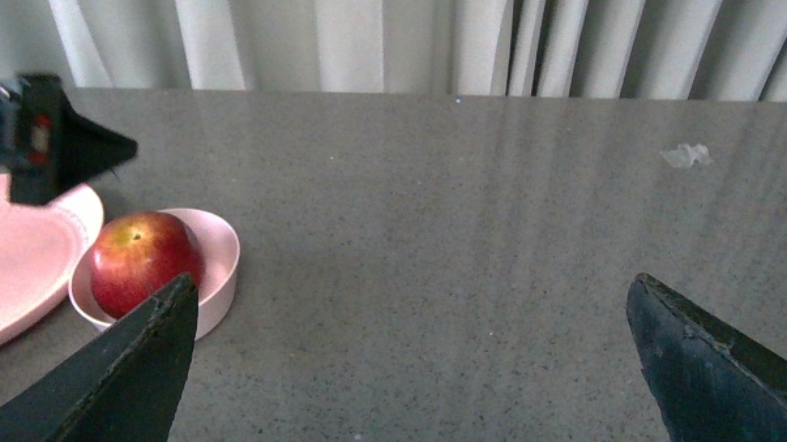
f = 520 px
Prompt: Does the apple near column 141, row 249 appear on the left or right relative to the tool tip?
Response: left

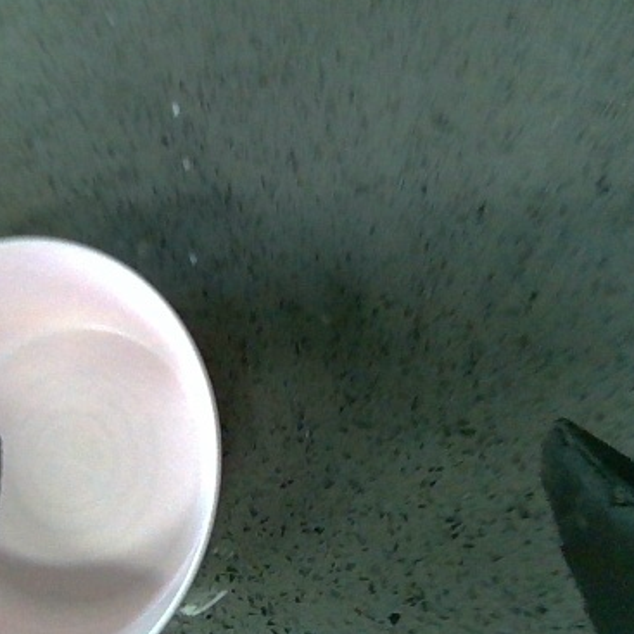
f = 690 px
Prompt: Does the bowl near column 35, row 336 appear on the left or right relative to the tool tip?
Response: left

